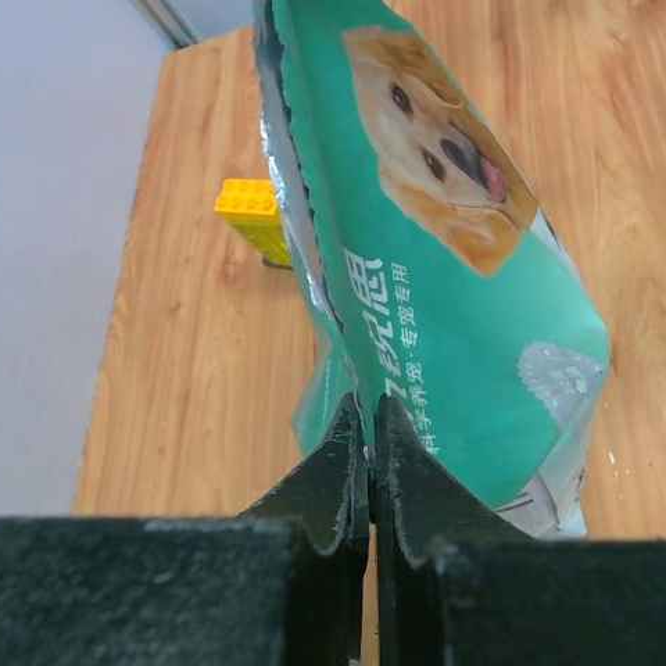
How far do I shift left or right to line up with the yellow block?
=> left by 11 centimeters
How far do I shift left or right to line up with the green bag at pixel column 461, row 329?
=> right by 3 centimeters
Distance the end effector must still advance to come level with the green bag?
=> around 5 centimeters
Tell me the distance from the viewpoint to the yellow block.
=> around 49 centimeters
